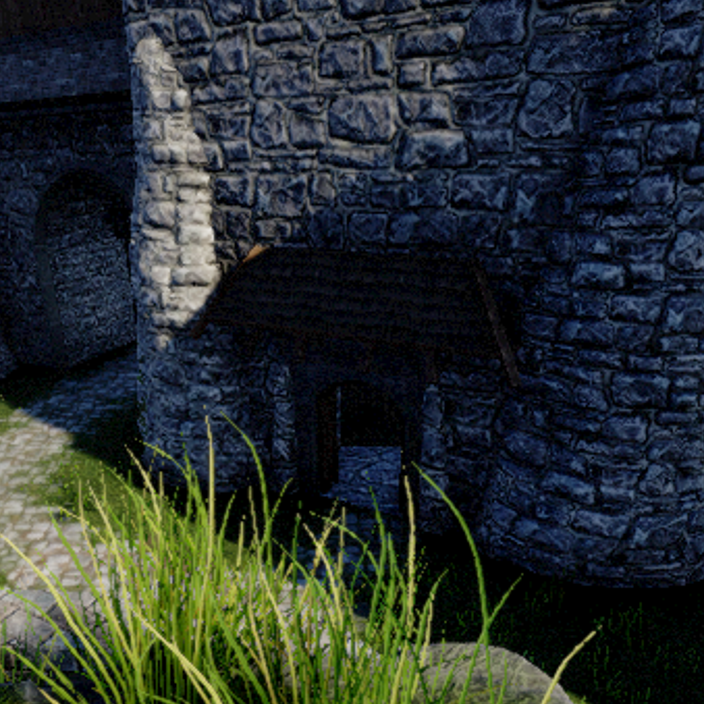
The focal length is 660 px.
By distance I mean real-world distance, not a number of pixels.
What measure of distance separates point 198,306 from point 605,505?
8.31 m

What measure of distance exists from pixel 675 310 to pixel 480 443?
3951 millimetres

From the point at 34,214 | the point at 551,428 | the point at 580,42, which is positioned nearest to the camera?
the point at 580,42

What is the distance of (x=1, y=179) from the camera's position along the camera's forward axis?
795 inches

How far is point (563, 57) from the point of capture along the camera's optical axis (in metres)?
9.93

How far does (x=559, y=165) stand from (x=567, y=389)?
3.31 meters

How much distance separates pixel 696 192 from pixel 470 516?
6.53 m

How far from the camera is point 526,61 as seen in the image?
10136 millimetres

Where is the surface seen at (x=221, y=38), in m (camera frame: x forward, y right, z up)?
(11.98, -2.38, 5.55)

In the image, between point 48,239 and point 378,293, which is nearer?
point 378,293

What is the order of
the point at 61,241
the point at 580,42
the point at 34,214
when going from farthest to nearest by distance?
the point at 61,241, the point at 34,214, the point at 580,42

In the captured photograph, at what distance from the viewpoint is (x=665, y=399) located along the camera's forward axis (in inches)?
394

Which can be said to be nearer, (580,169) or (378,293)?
(580,169)

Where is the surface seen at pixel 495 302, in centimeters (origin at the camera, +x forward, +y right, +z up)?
(1107, 222, 76)

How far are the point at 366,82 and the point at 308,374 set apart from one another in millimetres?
5433

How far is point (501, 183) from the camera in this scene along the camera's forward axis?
10.8m

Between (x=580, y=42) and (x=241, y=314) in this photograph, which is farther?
(x=241, y=314)

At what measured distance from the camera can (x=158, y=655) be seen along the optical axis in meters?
2.09

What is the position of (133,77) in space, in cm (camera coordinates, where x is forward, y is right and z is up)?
(1292, -431, 534)

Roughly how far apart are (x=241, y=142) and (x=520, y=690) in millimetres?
11454

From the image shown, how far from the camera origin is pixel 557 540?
10854mm

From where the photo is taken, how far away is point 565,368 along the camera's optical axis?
10.6m

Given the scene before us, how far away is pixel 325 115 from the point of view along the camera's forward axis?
38.1 ft
